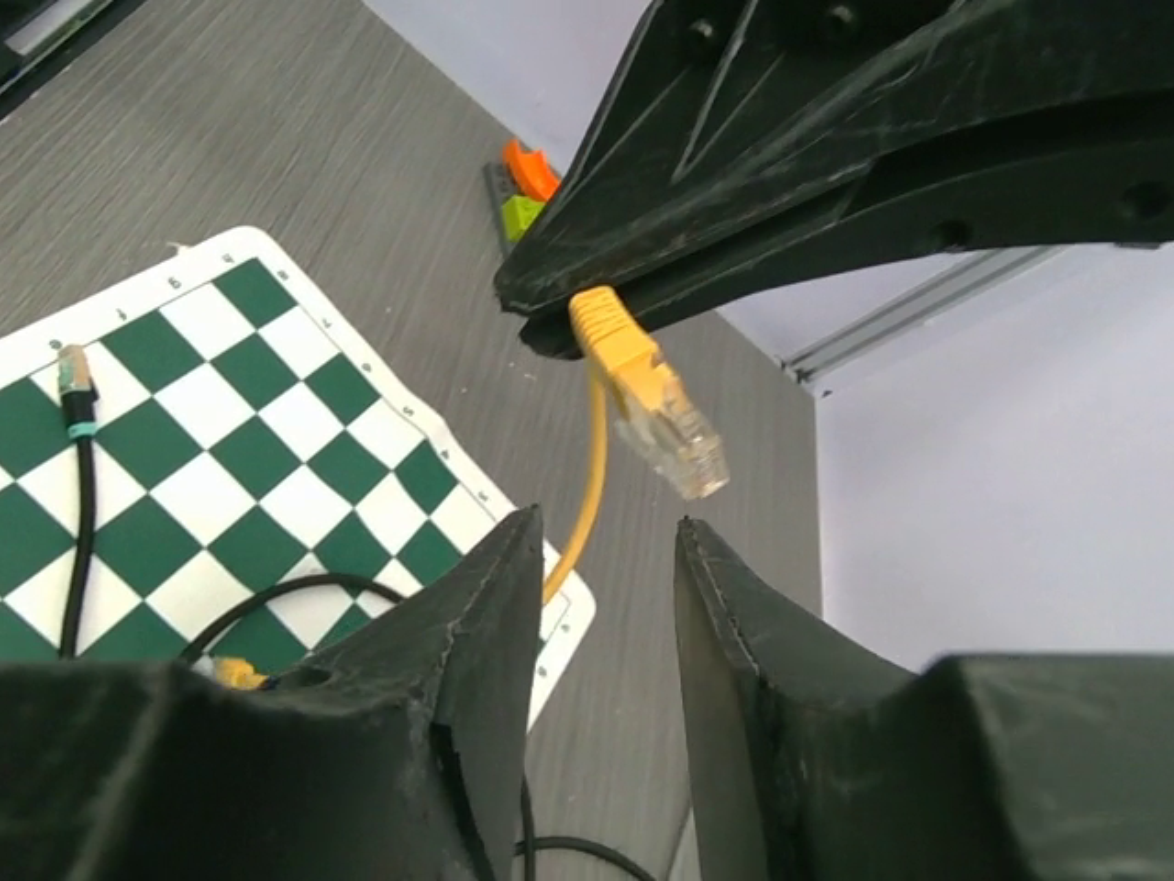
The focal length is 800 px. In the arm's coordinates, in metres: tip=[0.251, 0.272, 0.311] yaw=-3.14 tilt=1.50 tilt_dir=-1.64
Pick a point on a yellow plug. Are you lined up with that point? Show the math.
Yellow plug: pixel (668, 432)
Spot straight below the gripper: (98, 762)
Error right in the image: about -0.019 m, ignoring height (the point only appears right of the landing spot because of the viewpoint)
Error up in the image: about -0.002 m
Image right, in the arm's axes = (cos(yaw), sin(yaw)) = (cos(-3.14), sin(-3.14)) = (-1.000, -0.002)
Image up, in the arm's axes = (-sin(yaw), cos(yaw)) = (0.002, -1.000)
Move = error right * image right + error up * image up = -0.019 * (-1.000, -0.002) + (-0.002) * (0.002, -1.000) = (0.019, 0.002) m
New position = tip + move = (0.251, 0.272) + (0.019, 0.002) = (0.270, 0.274) m
Distance to move = sqrt(0.019^2 + 0.002^2) = 0.019 m
Lined up (within 0.02 m)? 0.019 < 0.02, so yes
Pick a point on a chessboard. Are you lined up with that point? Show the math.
Chessboard: pixel (279, 468)
Spot straight below the gripper: (98, 762)
Error right in the image: about 0.037 m
Error up in the image: about 0.157 m
Image right, in the arm's axes = (cos(yaw), sin(yaw)) = (cos(-3.14), sin(-3.14)) = (-1.000, -0.002)
Image up, in the arm's axes = (-sin(yaw), cos(yaw)) = (0.002, -1.000)
Move = error right * image right + error up * image up = 0.037 * (-1.000, -0.002) + 0.157 * (0.002, -1.000) = (-0.037, -0.157) m
New position = tip + move = (0.251, 0.272) + (-0.037, -0.157) = (0.214, 0.115) m
Distance to move = sqrt((-0.037)^2 + (-0.157)^2) = 0.161 m
Lined up (within 0.02 m)? 0.161 >= 0.02, so no
